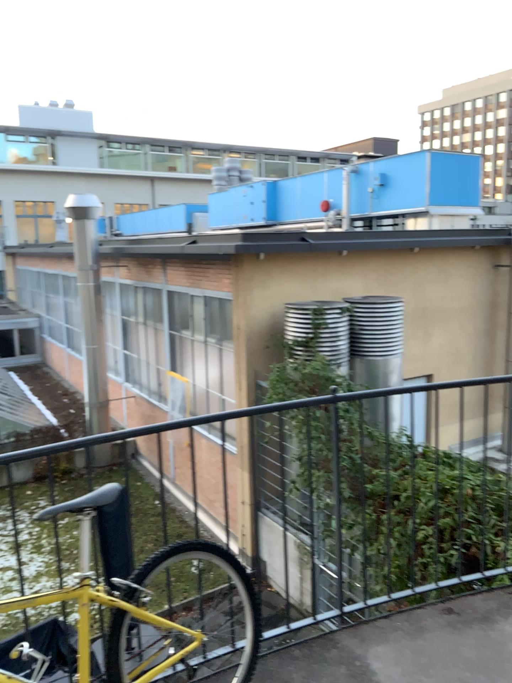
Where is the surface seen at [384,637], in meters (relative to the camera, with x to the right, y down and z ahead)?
(0.54, 1.26, 2.38)

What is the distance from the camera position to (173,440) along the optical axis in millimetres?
2119

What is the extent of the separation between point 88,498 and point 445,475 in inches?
63.4

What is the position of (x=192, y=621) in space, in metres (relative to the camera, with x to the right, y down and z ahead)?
(-0.23, 1.05, 2.08)

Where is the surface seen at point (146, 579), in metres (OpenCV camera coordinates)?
(-0.39, 0.88, 2.04)

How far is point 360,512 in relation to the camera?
2.50 metres

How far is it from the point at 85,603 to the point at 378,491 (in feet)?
4.31

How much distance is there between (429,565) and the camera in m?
2.65

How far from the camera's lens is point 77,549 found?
1854 mm

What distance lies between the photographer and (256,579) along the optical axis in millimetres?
2287

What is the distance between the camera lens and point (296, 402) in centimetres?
228

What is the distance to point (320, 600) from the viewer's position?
2465mm

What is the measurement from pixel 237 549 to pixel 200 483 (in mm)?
321

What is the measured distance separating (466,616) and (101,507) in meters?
1.69

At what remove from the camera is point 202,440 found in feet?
7.04

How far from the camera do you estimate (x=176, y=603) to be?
6.90 ft
